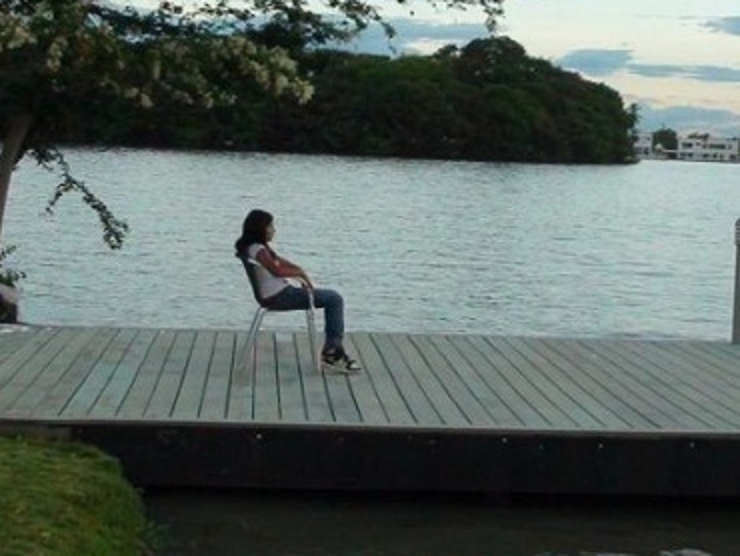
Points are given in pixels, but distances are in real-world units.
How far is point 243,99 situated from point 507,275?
18130 mm

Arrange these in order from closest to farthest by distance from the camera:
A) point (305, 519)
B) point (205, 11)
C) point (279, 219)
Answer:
1. point (305, 519)
2. point (205, 11)
3. point (279, 219)

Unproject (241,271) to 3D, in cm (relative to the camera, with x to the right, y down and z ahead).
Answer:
(-249, -14, 2990)

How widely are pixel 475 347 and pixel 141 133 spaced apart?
660cm

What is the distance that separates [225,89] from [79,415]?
263 inches

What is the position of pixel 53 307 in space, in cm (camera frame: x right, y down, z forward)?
(-470, 43, 2301)

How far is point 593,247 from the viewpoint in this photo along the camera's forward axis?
43.9 m

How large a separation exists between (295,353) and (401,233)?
103 ft

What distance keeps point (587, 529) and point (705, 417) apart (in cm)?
136

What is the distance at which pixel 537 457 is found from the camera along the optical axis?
32.5 ft

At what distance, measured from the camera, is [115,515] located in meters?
8.28

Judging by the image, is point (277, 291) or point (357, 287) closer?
point (277, 291)

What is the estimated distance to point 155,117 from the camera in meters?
16.3

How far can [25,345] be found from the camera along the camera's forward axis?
12363 millimetres

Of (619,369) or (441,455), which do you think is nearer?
(441,455)

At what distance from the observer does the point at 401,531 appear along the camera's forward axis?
946cm

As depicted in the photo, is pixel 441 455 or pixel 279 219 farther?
pixel 279 219

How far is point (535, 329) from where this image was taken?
24.1 metres

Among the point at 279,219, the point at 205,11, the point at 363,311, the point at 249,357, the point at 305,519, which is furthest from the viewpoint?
the point at 279,219

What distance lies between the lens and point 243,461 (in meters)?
9.66

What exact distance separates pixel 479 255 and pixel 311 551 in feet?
96.7

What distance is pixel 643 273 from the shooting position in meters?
36.3

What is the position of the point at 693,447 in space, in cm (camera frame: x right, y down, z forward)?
(208, 109, 1001)
